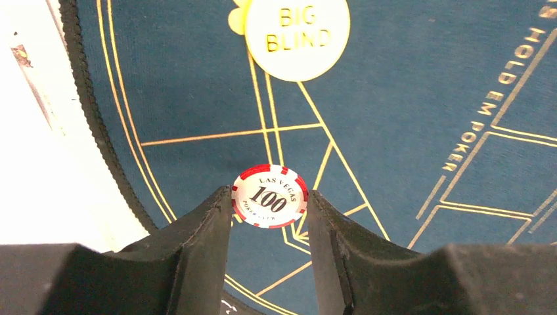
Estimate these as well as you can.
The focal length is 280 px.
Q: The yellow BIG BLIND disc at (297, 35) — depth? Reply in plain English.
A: Looks like 139 mm.
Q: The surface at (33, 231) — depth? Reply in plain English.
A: Looks like 220 mm.
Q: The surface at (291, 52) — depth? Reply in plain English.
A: Looks like 143 mm.
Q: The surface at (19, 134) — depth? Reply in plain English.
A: Looks like 187 mm.
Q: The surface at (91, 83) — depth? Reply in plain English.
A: Looks like 147 mm.
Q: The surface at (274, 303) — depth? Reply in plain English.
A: Looks like 261 mm.
